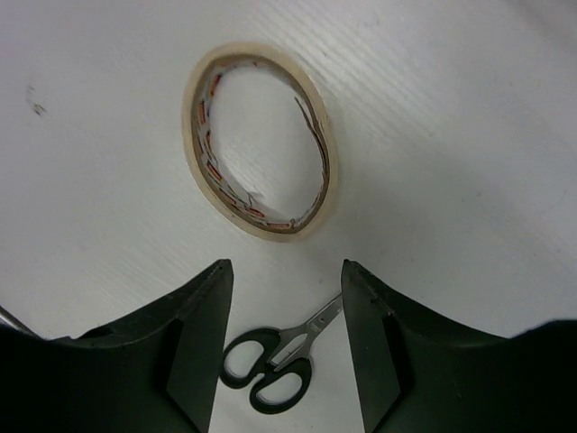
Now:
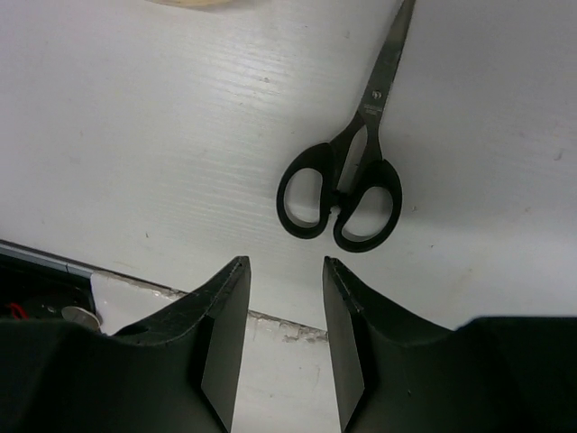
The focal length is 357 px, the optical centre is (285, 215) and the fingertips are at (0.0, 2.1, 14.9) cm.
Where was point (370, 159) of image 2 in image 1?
[299, 355]
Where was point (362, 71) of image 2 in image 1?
[318, 304]
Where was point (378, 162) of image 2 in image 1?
[303, 360]
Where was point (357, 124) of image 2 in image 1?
[302, 330]
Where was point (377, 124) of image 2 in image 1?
[314, 337]
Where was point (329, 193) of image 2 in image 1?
[262, 362]
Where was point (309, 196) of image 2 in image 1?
[246, 359]
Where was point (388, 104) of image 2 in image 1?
[325, 329]
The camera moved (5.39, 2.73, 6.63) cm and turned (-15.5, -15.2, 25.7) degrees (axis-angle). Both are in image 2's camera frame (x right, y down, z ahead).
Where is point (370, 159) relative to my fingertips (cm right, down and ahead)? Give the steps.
In image 1: (299, 355)
Lens distortion: small
Corrected for the turn = (299, 355) rotated by (15.5, 15.2, -25.7) degrees = (430, 219)
Shift in x = 430 - 370 = 60 px
Pixels from centre = 430 - 285 = 145 px
Depth = (focal length · move right - pixels from centre · move ahead) / shift = (357 · 5.39 - 145 · 6.63) / 60 = (1924.23 - 961.35) / 60 = 962.88 / 60 = 16.0 cm
Right of the camera = (x - centre x) · depth / focal length = (370 - 285) · 16.0 / 357 = 3.8 cm
Down from the camera = (y - centre y) · depth / focal length = (159 - 215) · 16.0 / 357 = -2.5 cm
Offset = (right, down, depth) - fingertips = (3.8, -2.5, 16.0) - (0.0, 2.1, 14.9) = (3.8, -4.6, 1.1) cm
Would closing now pinch that exact spot? no
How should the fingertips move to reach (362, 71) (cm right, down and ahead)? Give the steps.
In image 1: (318, 304)
Lens distortion: small
Corrected for the turn = (318, 304) rotated by (15.5, 15.2, -25.7) degrees = (430, 165)
Shift in y = 165 - 71 = 94 px
Pixels from centre = 165 - 215 = -50 px
Depth = (focal length · move down - pixels from centre · move ahead) / shift = (357 · 2.73 - (-50) · 6.63) / 94 = (974.61 - (-331.5)) / 94 = 1306.11 / 94 = 13.9 cm
Right of the camera = (x - centre x) · depth / focal length = (362 - 285) · 13.9 / 357 = 3.0 cm
Down from the camera = (y - centre y) · depth / focal length = (71 - 215) · 13.9 / 357 = -5.6 cm
Offset = (right, down, depth) - fingertips = (3.0, -5.6, 13.9) - (0.0, 2.1, 14.9) = (3.0, -7.7, -1.0) cm
Would closing now pinch that exact spot? no
